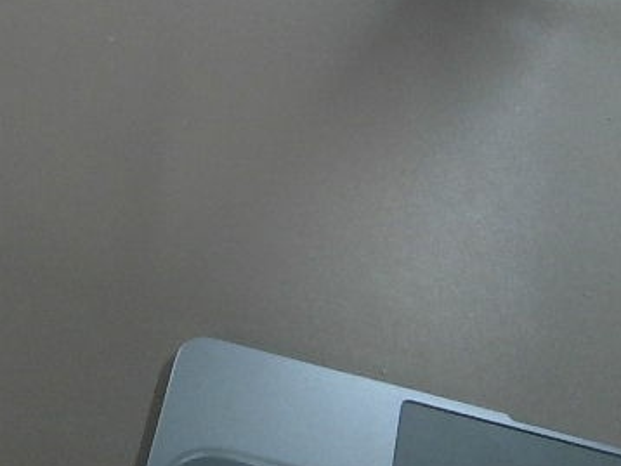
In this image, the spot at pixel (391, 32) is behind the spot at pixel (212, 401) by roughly 0.086 meters.
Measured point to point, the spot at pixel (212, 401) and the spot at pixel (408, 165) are 0.133 meters apart.
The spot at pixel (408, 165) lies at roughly 0.348 meters from the camera.
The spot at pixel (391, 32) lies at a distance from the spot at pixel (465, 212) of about 0.092 meters.
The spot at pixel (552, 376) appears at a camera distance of 0.327 meters.
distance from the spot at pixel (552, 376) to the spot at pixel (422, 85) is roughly 0.137 meters
